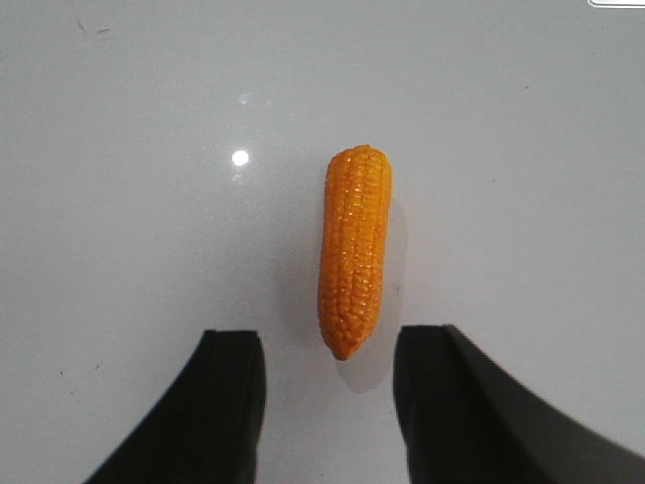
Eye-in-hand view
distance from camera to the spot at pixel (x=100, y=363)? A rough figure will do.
0.32 meters
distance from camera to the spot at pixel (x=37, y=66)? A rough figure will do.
0.42 meters
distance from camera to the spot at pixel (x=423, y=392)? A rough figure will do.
0.09 meters
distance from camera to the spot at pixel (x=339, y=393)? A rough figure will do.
0.31 meters
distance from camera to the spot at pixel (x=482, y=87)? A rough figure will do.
0.38 meters
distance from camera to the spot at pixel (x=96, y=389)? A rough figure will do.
0.32 meters
